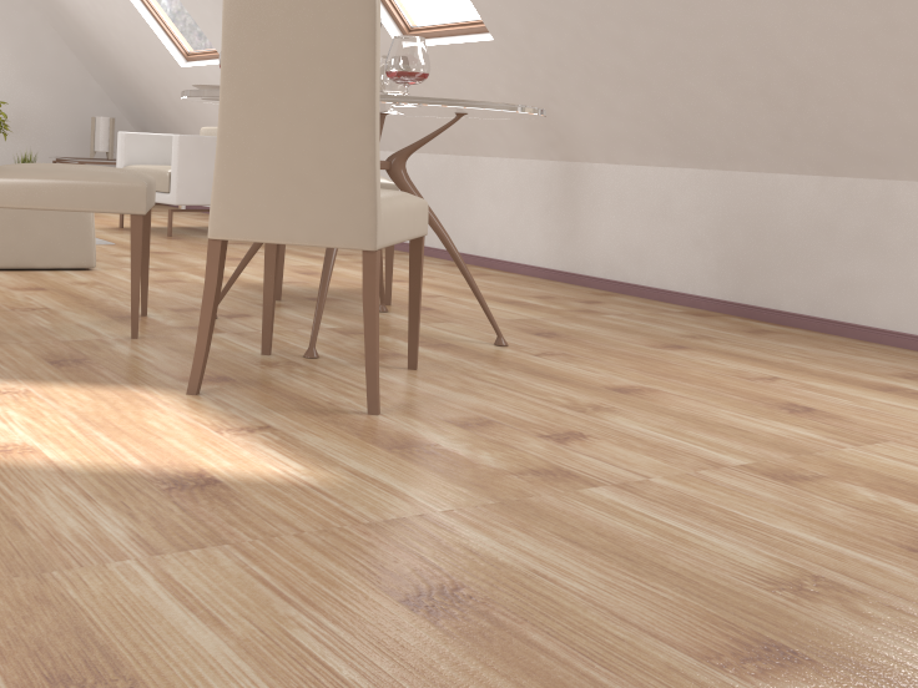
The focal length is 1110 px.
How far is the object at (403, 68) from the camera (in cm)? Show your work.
Edges: (406, 36), (406, 93)
True size ≈ 17.1 cm
Apparent size = 93 - 36 = 57 px
Distance from the camera = focal length * true size / apparent size = 1110 * 17.1 / 57 = 333.0 cm
